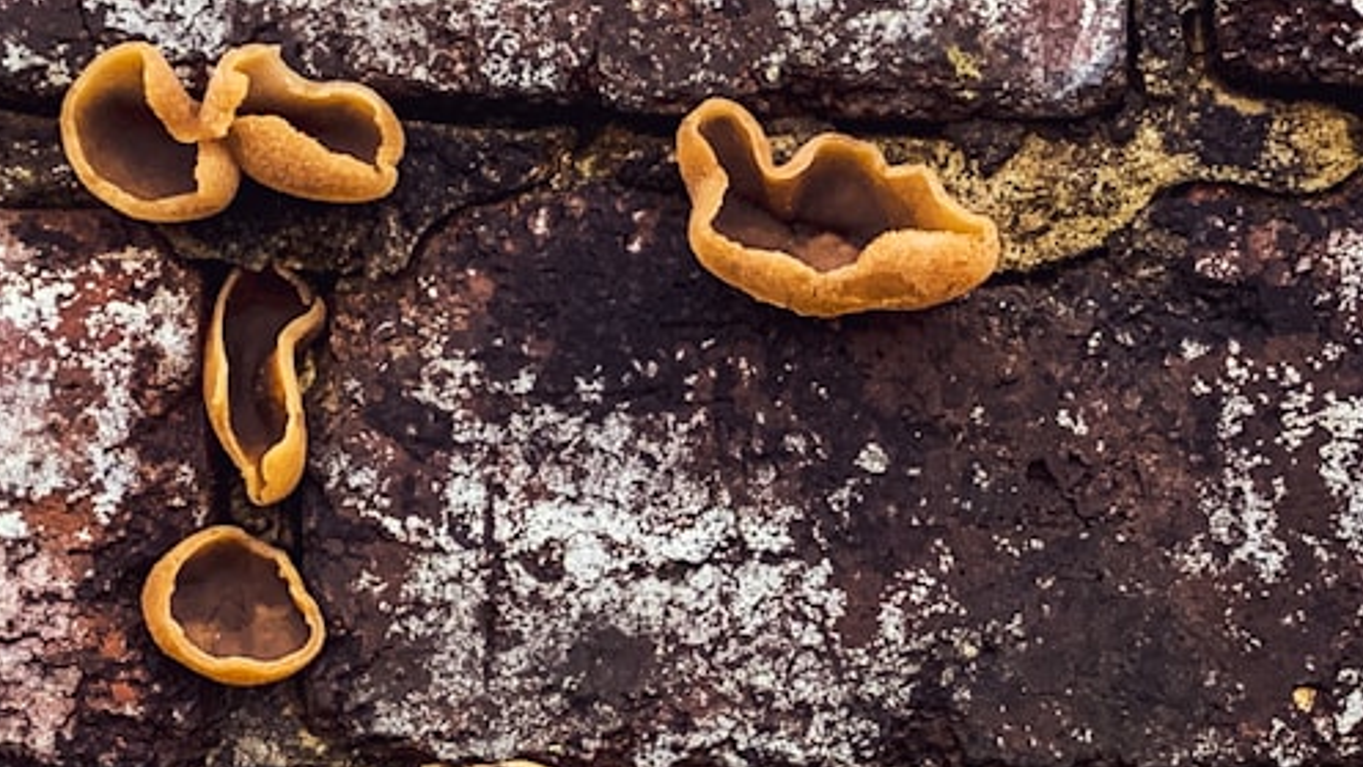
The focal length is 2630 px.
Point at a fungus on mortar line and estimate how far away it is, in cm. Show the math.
Location: (825, 221)
Endpoints: (677, 166), (987, 273)
Apparent size = √((987 - 677)² + (273 - 166)²) = 328 px
True size ≈ 3.9 cm
Depth = focal length · true size / apparent size = 2630 · 3.9 / 328 = 31.3 cm
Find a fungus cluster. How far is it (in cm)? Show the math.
Location: (223, 133)
Endpoints: (56, 125), (405, 141)
Apparent size = √((405 - 56)² + (141 - 125)²) = 349 px
True size ≈ 4.2 cm
Depth = focal length · true size / apparent size = 2630 · 4.2 / 349 = 31.7 cm
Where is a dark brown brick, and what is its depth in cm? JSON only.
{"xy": [1226, 493], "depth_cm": 32.9}
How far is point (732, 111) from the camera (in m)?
0.315
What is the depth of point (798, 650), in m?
0.329
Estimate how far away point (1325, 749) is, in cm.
33.1
